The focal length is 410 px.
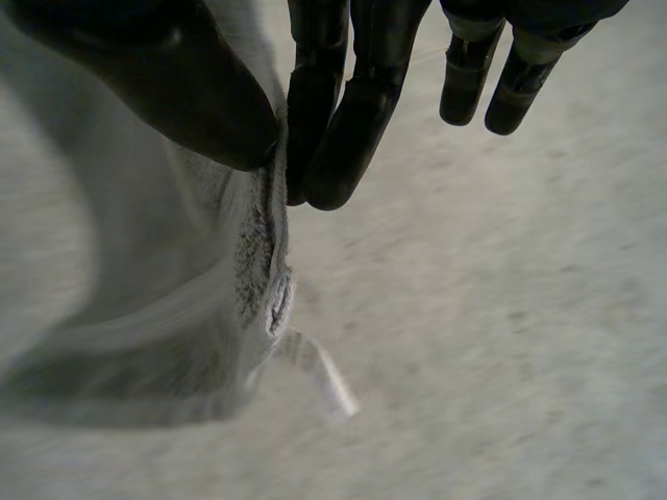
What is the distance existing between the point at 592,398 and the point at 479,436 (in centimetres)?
19.6

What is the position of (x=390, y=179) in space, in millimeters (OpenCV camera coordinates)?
(97, -107, 659)

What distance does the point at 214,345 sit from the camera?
0.542 m

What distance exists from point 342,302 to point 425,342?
134mm

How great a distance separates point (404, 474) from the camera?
538 mm

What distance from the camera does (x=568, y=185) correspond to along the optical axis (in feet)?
2.351

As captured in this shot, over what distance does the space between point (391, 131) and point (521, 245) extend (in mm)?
284

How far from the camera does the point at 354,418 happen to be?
0.548 metres

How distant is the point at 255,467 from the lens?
511 mm

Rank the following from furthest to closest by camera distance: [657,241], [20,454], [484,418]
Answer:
[657,241] > [484,418] > [20,454]

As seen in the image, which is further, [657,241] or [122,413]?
[657,241]

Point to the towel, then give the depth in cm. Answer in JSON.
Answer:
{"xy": [157, 293], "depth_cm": 55.0}

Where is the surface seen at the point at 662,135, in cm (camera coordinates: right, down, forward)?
(64.5, -21.5, 78.9)

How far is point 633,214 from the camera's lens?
72.5 cm

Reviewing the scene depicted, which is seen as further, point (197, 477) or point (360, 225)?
point (360, 225)

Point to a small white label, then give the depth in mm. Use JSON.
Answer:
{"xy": [314, 369], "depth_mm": 557}

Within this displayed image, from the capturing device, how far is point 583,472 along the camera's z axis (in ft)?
1.898

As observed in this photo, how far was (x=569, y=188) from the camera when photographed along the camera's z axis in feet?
2.348

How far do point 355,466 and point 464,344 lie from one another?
22.8 cm
